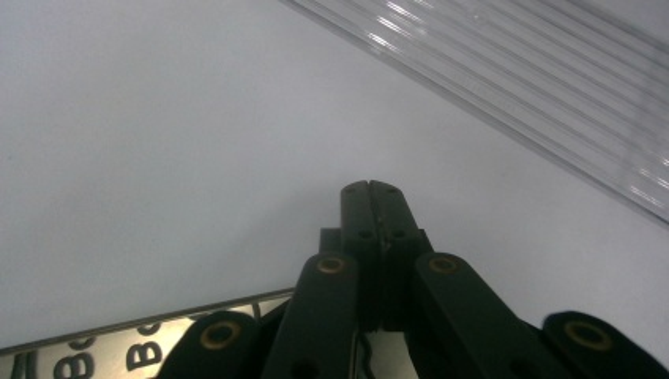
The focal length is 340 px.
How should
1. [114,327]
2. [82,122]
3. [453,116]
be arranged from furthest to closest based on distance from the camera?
1. [453,116]
2. [82,122]
3. [114,327]

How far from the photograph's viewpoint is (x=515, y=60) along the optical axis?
14.9cm

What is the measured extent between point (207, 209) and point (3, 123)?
0.235ft

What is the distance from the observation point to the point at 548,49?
0.154m

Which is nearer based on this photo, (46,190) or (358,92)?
(46,190)

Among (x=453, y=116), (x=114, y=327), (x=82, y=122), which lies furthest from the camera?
(x=453, y=116)

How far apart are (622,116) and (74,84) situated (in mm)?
215

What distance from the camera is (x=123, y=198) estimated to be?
107mm

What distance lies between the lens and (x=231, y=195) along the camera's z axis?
11.2cm

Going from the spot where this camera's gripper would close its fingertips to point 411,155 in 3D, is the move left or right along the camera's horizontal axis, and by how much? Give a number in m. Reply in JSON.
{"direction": "right", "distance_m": 0.018}

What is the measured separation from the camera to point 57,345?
82mm

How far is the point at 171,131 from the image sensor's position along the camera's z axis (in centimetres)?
11.7

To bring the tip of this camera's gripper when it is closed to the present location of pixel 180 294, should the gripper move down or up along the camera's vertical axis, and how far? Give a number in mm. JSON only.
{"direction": "down", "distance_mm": 23}

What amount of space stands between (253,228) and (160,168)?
37 millimetres

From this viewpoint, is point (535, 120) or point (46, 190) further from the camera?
point (535, 120)

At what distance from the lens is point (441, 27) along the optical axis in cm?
14.9

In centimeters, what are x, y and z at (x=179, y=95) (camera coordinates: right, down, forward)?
(-5.5, -3.4, 12.1)

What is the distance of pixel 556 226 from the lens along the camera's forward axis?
0.124 m

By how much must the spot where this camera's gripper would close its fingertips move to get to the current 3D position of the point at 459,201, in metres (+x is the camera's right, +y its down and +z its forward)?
(0.035, -0.003, 0.009)

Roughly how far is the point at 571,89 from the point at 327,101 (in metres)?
0.107

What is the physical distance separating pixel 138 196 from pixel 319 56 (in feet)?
0.273

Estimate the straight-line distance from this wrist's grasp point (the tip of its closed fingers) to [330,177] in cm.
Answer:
1.7

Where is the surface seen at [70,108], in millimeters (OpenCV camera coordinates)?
(-89, -28, 114)

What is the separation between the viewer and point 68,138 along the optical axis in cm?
11.1

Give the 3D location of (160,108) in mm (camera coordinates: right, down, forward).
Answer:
(-61, -29, 119)

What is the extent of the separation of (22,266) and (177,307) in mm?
45

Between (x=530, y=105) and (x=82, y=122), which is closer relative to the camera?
(x=82, y=122)
